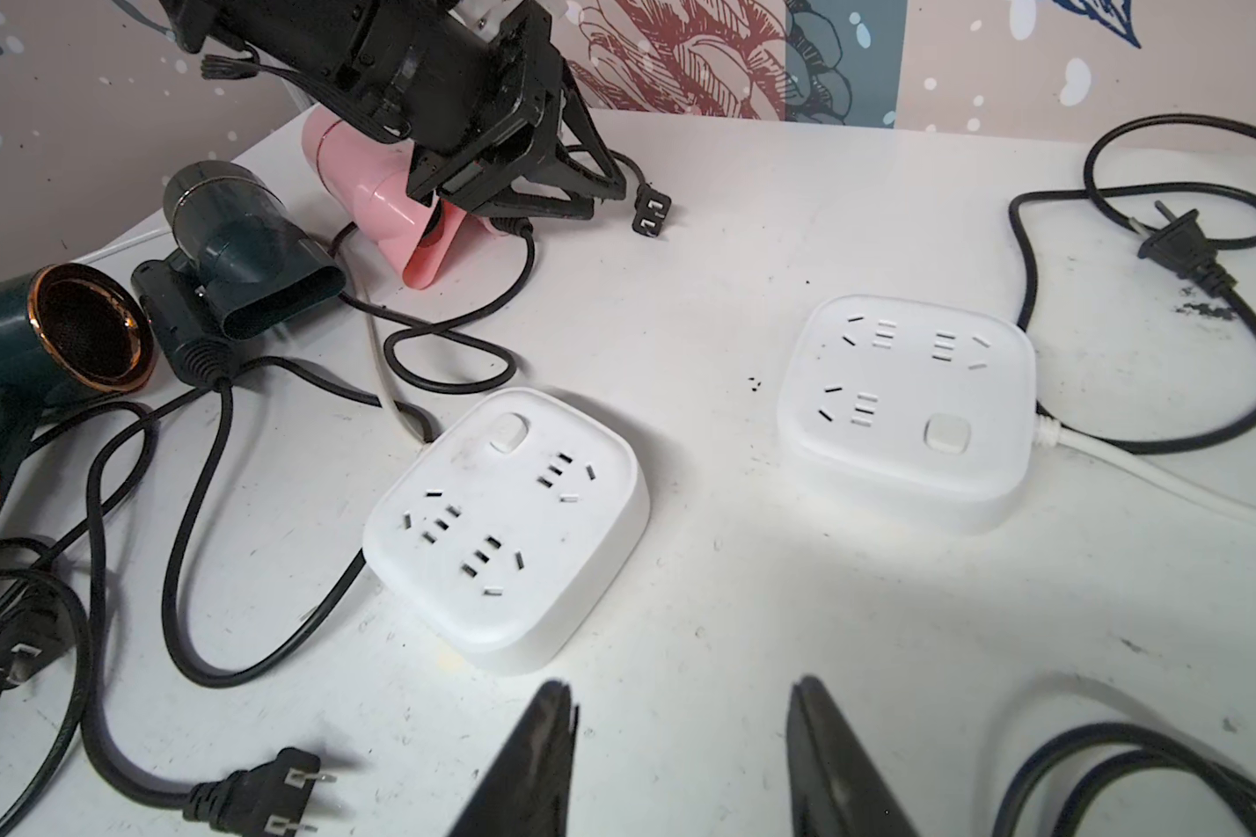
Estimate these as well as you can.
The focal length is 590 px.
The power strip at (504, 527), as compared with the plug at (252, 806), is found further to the right in the image.
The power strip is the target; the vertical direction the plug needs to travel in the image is up.
